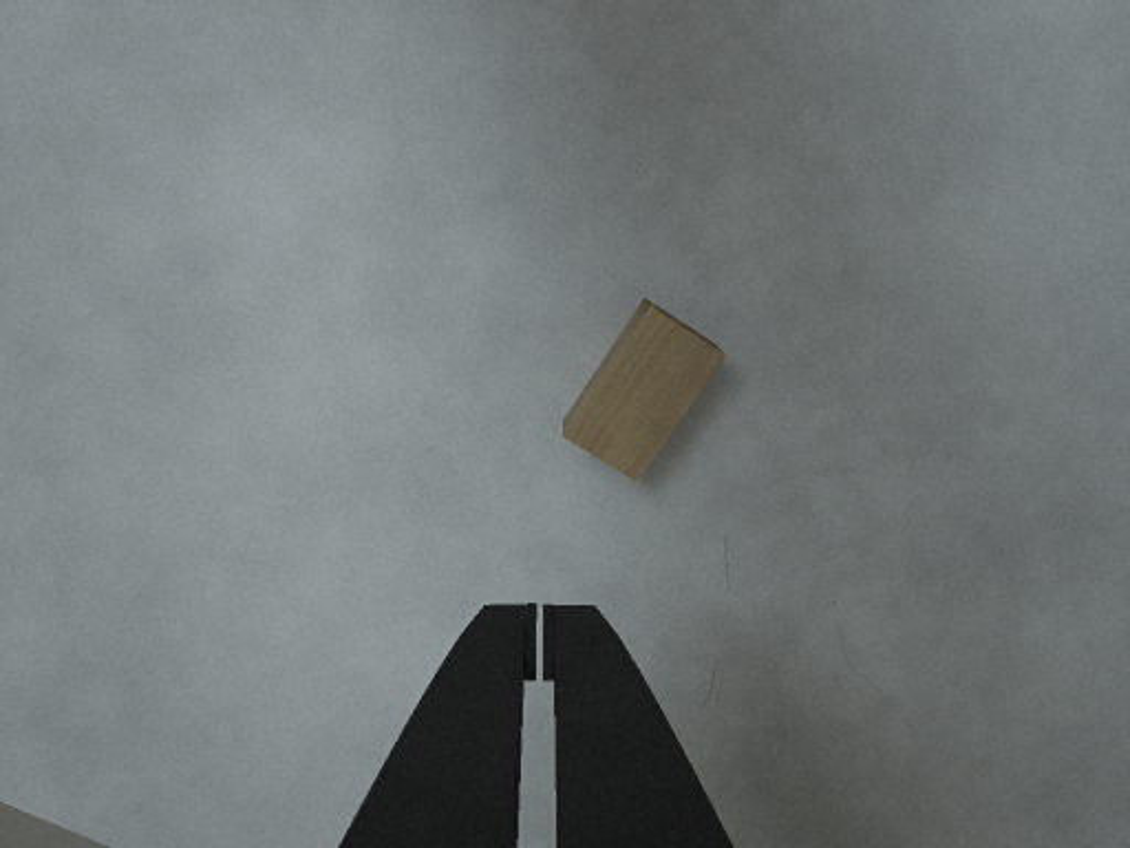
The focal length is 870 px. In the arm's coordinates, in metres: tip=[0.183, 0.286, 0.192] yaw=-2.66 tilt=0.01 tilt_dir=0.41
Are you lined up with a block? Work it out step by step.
Block: at (641, 389)
Where the gripper would land: (547, 422)
Error right in the image ≈ 0.028 m
Error up in the image ≈ 0.016 m
Image right, in the arm's axes = (cos(yaw), sin(yaw)) = (cos(-2.66), sin(-2.66)) = (-0.886, -0.463)
Image up, in the arm's axes = (-sin(yaw), cos(yaw)) = (0.463, -0.886)
Move = error right × image right + error up × image up = 0.028 × (-0.886, -0.463) + 0.016 × (0.463, -0.886) = (-0.017, -0.027) m
Target = tip + move = (0.183, 0.286) + (-0.017, -0.027) = (0.166, 0.259) m
Length of the move = √((-0.017)² + (-0.027)²) = 0.032 m
Lined up (within 0.02 m)? 0.032 ≥ 0.02, so no
